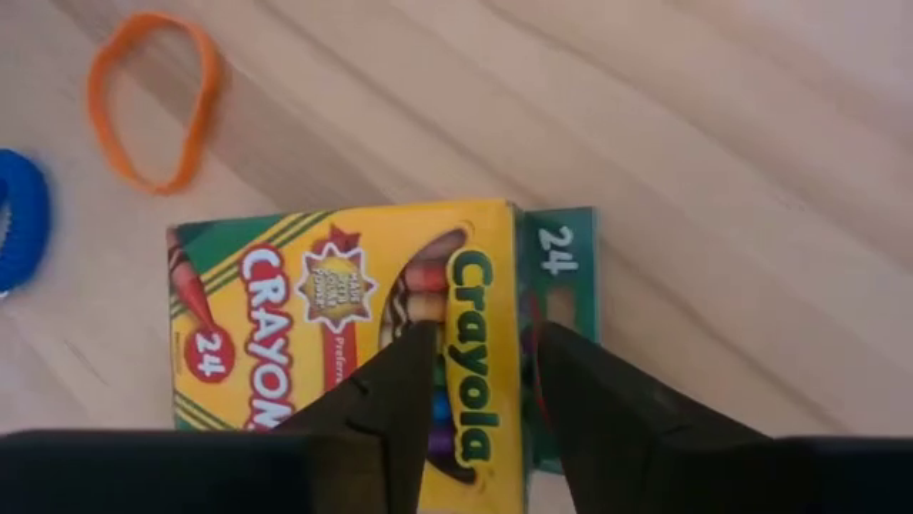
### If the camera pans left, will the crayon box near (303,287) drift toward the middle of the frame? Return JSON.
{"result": "yes"}

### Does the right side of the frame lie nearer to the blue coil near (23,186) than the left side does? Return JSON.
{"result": "no"}

